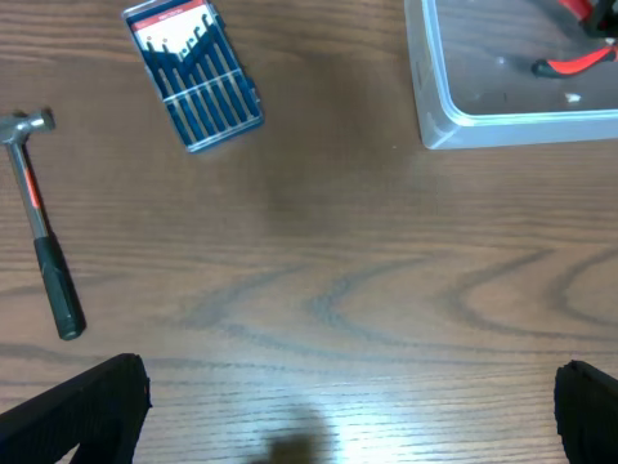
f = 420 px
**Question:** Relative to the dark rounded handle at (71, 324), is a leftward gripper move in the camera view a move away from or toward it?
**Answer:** Toward.

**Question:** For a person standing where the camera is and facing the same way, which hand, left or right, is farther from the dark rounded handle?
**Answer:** Right.

